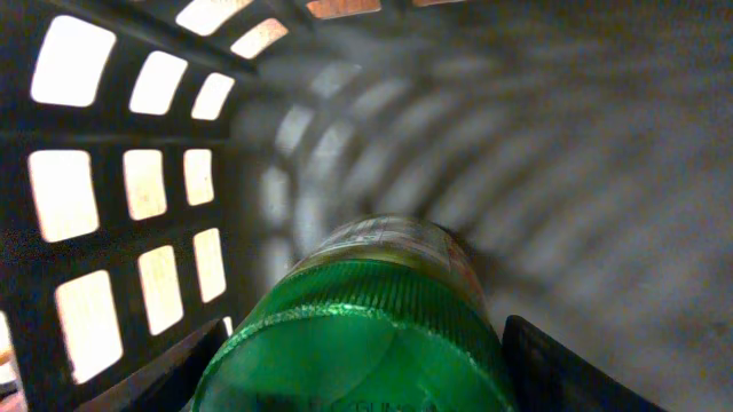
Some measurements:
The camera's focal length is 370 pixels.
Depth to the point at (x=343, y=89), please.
Around 13.7 cm.

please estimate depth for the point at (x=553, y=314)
Around 13.9 cm.

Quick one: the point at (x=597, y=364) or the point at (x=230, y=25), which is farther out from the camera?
The point at (x=597, y=364).

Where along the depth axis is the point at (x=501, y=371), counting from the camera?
Around 7.3 cm.

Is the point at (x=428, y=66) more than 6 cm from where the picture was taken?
Yes.

